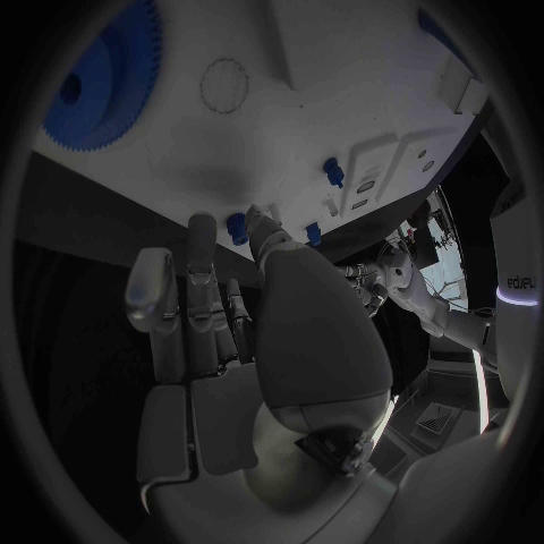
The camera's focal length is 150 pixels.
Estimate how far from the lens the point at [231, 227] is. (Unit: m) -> 0.139 m
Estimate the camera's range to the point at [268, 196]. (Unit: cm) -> 13.6 cm
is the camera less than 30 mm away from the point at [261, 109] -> No
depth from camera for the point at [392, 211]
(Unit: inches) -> 11.1 in
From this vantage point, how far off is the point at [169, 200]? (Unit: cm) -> 9.5 cm
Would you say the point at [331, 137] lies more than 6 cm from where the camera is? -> Yes
